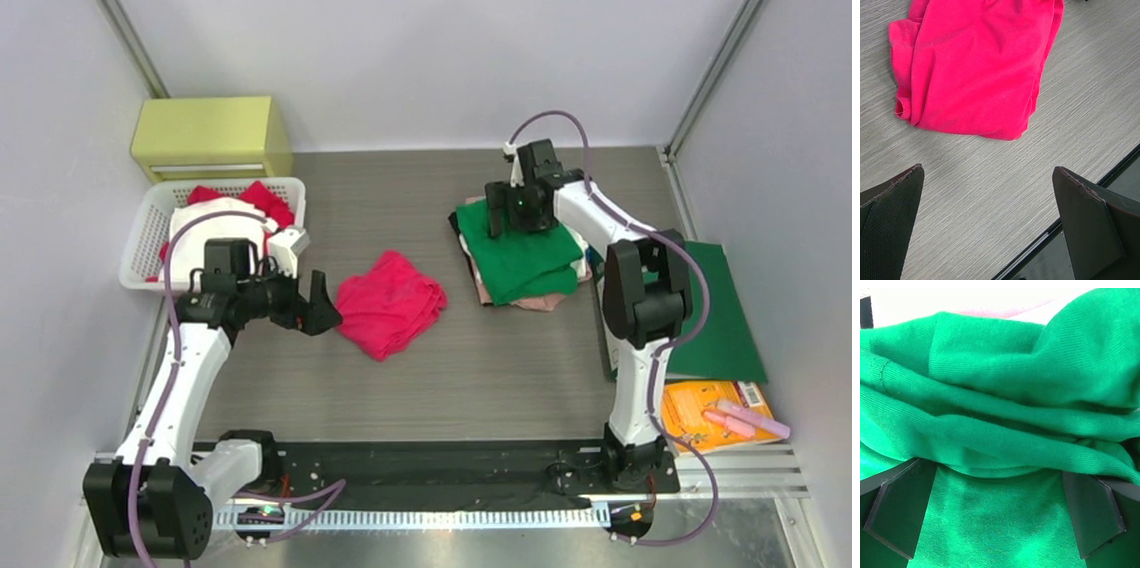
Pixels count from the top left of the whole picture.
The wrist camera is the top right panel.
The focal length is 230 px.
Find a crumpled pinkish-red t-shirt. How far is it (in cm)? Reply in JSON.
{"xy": [977, 65], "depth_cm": 24.8}
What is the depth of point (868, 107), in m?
0.252
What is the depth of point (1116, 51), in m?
0.385
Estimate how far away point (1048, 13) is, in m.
0.260
